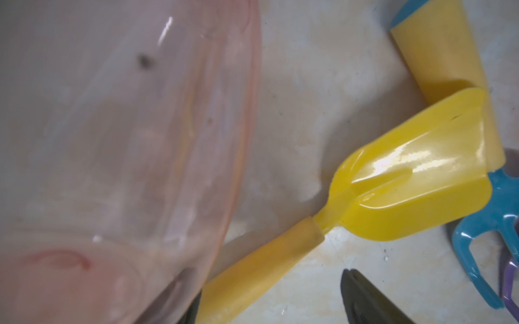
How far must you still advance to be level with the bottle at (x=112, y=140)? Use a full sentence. Counting only the direction the gripper points, the bottle at (x=112, y=140) is ahead of the jaw tips by 2.8 cm.
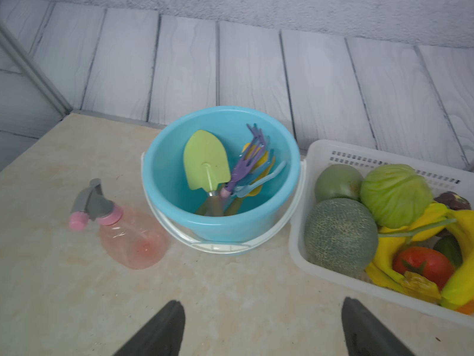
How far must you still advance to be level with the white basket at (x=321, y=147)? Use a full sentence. Counting only the direction the gripper points, the white basket at (x=321, y=147) is ahead of the jaw tips by 34.3 cm.
